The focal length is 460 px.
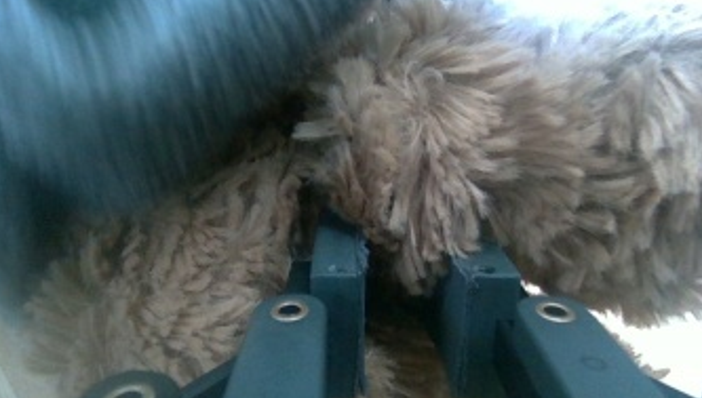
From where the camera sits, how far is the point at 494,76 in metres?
0.086

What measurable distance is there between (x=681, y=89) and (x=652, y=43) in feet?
0.033

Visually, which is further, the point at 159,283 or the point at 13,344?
the point at 13,344

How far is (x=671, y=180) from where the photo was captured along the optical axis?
0.268 ft

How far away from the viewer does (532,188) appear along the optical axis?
0.282 feet

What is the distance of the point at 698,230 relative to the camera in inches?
3.35

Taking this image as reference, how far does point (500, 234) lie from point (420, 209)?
0.058 ft

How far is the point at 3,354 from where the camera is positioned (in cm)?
19.3

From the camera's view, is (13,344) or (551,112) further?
(13,344)

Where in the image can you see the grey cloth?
(98, 74)

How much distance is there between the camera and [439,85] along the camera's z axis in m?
0.086

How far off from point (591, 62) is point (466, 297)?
0.163 feet

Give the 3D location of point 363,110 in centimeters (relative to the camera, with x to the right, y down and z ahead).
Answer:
(0.2, -1.7, 8.7)

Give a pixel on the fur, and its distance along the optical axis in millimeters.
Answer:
(500, 169), 84 millimeters

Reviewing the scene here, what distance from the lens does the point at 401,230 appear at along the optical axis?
0.083 meters

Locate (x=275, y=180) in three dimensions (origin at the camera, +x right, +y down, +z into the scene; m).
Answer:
(-0.015, -0.004, 0.094)

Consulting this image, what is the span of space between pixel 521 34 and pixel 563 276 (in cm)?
4.9

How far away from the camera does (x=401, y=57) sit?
0.090m

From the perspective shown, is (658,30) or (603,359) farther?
(658,30)
